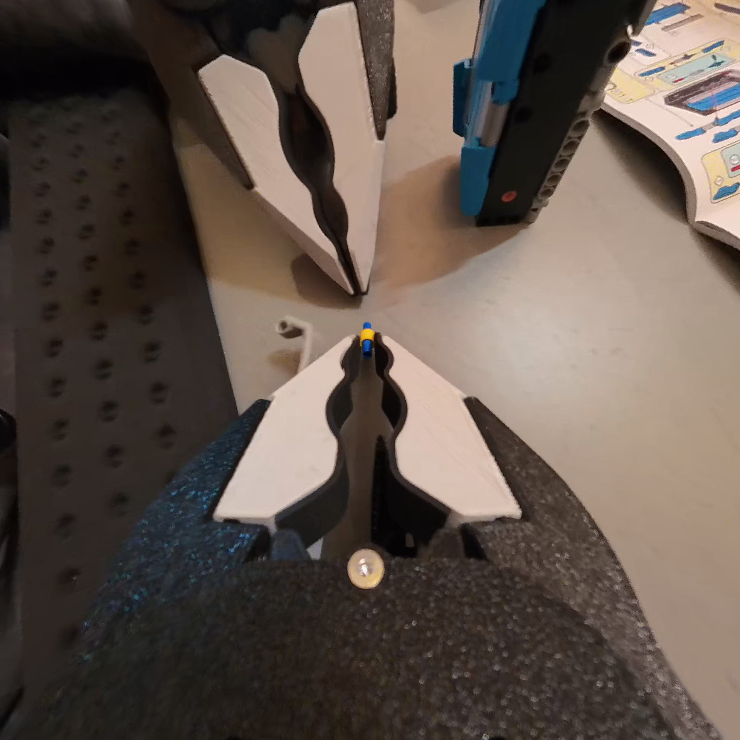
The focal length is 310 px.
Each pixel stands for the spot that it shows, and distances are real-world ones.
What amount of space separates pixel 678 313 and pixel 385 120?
0.166 metres

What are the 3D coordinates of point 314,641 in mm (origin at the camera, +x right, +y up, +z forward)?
(-8, -38, 44)

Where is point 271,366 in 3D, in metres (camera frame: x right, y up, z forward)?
(-0.053, 0.002, 0.165)

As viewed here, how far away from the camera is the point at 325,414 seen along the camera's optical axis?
0.293 ft

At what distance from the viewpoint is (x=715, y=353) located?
0.147 m

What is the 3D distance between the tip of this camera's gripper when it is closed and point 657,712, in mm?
133

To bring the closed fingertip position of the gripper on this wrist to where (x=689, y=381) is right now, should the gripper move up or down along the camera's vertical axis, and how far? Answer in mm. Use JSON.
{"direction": "down", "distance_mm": 21}

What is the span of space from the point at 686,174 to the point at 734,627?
20.4 cm

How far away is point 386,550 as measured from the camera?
0.137 metres

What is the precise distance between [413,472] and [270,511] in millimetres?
32

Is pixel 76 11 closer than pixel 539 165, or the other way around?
pixel 539 165

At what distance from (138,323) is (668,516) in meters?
0.258

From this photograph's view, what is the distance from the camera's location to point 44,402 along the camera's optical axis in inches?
5.82

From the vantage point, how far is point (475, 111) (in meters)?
0.142

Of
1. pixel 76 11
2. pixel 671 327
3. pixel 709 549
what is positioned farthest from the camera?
pixel 76 11

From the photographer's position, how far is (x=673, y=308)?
15.5 centimetres

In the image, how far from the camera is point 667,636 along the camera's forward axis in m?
0.120

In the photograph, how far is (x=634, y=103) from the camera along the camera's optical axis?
177mm

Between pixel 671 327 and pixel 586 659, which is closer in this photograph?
pixel 586 659

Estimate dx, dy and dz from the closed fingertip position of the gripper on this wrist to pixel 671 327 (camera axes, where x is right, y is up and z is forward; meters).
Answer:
(0.149, 0.006, 0.000)

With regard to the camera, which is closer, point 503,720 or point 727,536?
point 503,720

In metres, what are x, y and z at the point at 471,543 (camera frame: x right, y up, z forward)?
(0.020, -0.034, 0.060)

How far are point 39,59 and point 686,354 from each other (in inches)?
16.27

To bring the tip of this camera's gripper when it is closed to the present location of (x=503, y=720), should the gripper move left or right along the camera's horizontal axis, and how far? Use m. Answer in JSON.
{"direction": "right", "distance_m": 0.017}

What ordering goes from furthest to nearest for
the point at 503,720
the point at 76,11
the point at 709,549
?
the point at 76,11, the point at 709,549, the point at 503,720

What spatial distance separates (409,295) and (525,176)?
0.247ft

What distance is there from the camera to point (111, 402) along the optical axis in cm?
14.5
